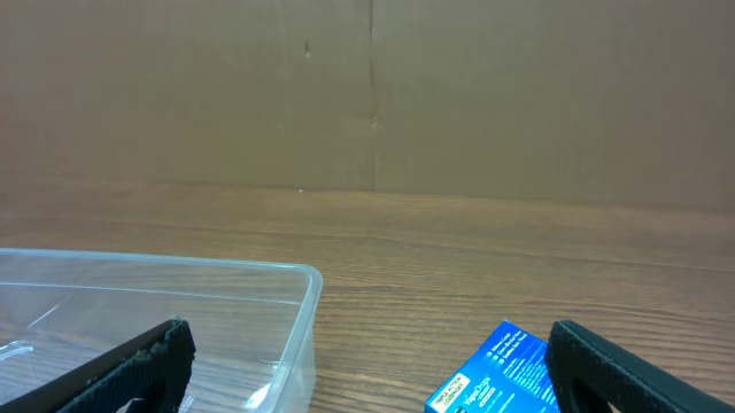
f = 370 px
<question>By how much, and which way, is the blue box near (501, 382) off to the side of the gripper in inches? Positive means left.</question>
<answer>-3.8</answer>
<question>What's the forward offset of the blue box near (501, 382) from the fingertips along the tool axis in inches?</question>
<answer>4.6</answer>
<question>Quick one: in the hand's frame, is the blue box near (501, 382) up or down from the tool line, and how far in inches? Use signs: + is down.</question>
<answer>6.0</answer>
